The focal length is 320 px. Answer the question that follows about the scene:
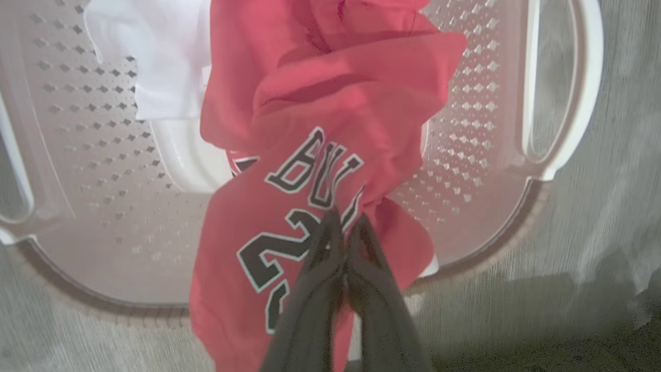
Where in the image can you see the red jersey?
[330, 98]

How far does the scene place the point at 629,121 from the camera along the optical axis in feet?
1.049

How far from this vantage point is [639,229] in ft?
1.117

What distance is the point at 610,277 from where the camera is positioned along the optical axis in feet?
1.152

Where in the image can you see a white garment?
(154, 52)

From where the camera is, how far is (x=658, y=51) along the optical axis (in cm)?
31.6

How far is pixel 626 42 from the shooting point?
315mm

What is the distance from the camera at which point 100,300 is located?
0.604 feet

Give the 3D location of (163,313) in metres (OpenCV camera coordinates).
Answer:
(-0.094, 0.072, 0.183)

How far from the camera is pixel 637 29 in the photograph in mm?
314

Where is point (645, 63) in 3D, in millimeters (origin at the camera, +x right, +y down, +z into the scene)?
(342, -135, 316)

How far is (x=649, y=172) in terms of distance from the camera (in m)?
0.329

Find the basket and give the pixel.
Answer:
(494, 118)
